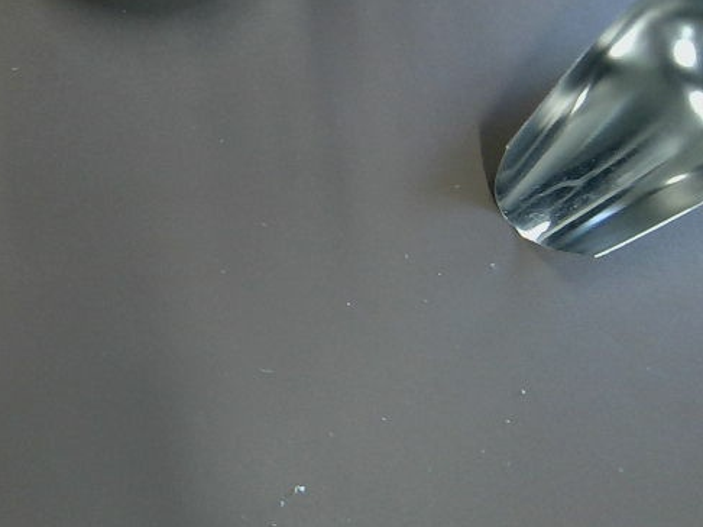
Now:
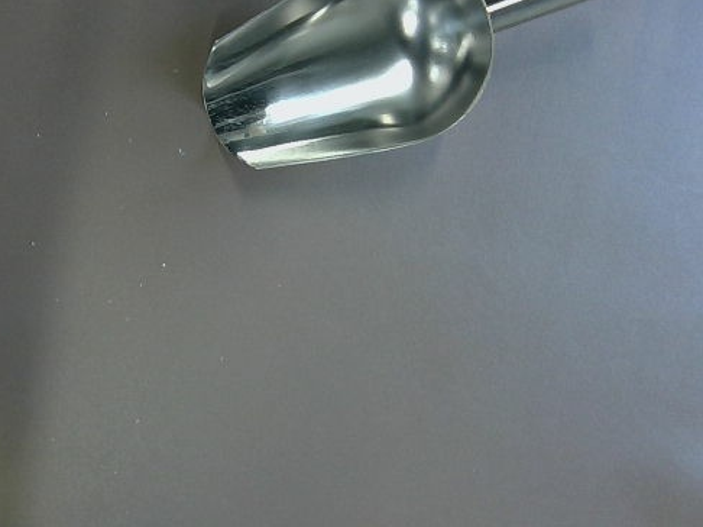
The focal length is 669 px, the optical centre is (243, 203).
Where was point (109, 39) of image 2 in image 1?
[381, 181]
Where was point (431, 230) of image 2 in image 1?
out of view
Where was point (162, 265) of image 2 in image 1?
[522, 393]
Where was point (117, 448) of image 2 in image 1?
out of view
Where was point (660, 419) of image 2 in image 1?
out of view
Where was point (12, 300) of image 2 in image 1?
[385, 487]
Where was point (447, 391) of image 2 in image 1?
out of view
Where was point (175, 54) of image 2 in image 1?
[450, 170]
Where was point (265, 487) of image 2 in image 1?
out of view
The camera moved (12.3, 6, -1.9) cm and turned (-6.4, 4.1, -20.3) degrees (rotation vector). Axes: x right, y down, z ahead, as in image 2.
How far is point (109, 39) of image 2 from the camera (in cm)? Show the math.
In image 1: (381, 181)
Lens distortion: small
With the camera's turn undone = (381, 181) rotated by (6.4, -4.1, 20.3) degrees = (345, 149)
Parallax in x = 345 − 109 = 236 px
Pixels from centre = 345 − 243 = 102 px
Depth = (focal length × move right − pixels from centre × move ahead) / parallax = (669 × 12.3 − 102 × (-1.9)) / 236 = (8228.7 − (-193.8)) / 236 = 8422.5 / 236 = 35.7 cm
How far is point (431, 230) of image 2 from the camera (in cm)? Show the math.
In image 1: out of view, so can't triangulate
Estimated depth ≈ 38.3 cm
